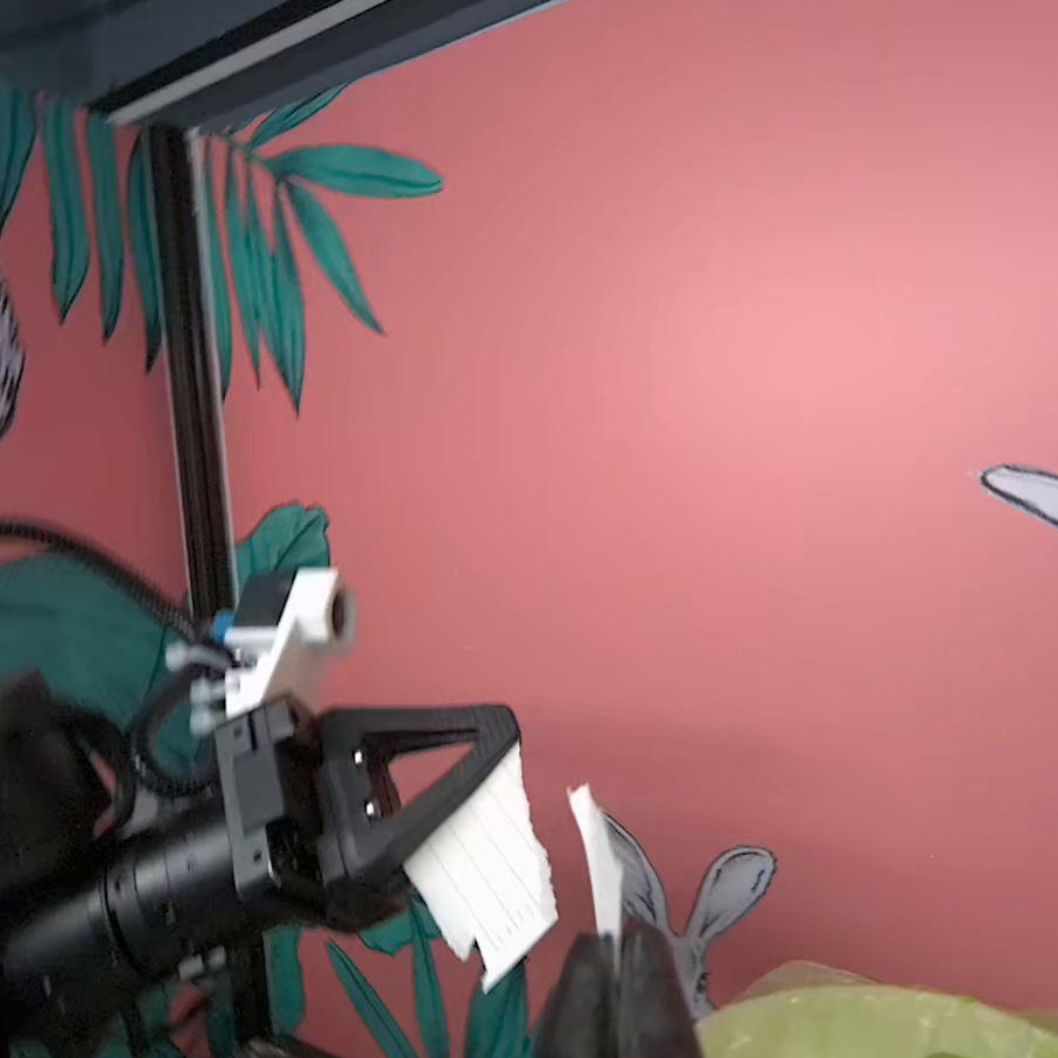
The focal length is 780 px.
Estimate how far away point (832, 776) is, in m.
0.591
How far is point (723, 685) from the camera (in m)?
0.628
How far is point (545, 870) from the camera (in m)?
0.301
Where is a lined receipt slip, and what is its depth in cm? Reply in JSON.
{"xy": [481, 875], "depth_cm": 30.1}
